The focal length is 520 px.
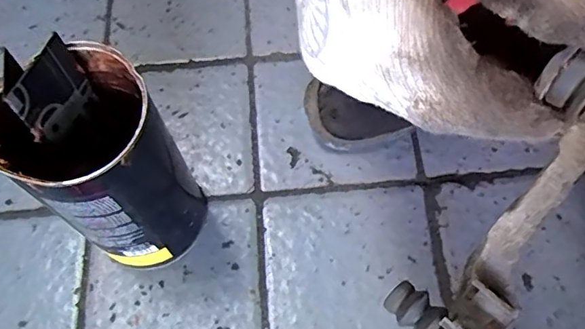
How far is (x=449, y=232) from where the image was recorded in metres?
0.457

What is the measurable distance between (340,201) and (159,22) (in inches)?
11.39

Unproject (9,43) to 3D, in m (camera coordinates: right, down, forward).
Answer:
(-0.307, -0.131, 0.571)

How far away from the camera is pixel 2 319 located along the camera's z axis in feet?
1.438

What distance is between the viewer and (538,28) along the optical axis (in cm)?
17.1

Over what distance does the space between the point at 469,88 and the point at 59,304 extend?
1.309ft

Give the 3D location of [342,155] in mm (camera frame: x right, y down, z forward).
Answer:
(48, -9, 497)

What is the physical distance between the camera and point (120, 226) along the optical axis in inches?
14.14

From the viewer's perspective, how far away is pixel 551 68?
0.172 metres

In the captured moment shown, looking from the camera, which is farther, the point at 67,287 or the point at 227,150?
the point at 227,150

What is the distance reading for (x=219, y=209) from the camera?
47.7 cm

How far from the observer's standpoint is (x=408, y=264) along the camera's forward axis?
0.448 m

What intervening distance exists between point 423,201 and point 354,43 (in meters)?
0.312

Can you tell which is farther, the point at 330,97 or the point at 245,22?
the point at 245,22

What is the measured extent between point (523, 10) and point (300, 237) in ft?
1.046

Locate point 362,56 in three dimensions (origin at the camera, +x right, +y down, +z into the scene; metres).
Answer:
(0.025, -0.038, 0.184)

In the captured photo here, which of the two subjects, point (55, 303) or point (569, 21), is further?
point (55, 303)

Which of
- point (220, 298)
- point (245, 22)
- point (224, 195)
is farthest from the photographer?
point (245, 22)

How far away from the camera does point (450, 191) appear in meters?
0.474

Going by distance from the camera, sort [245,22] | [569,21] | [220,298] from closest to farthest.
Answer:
1. [569,21]
2. [220,298]
3. [245,22]

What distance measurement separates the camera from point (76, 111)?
347 mm

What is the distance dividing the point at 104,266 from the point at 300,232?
17.3 cm

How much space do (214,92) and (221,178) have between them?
9.8 cm
